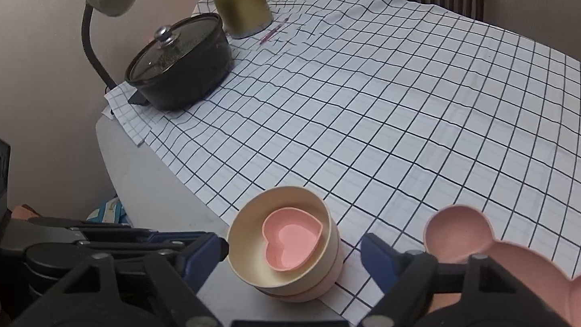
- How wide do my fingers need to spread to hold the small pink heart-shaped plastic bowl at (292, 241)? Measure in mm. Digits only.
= 64
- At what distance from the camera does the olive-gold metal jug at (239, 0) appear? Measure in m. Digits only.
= 0.707
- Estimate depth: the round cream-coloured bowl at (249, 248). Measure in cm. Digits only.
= 32.1
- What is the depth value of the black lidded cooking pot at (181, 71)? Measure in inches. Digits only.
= 22.4
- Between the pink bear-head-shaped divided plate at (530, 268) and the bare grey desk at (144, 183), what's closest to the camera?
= pink bear-head-shaped divided plate
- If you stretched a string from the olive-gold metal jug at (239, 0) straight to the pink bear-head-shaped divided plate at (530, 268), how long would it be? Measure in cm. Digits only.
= 83.1
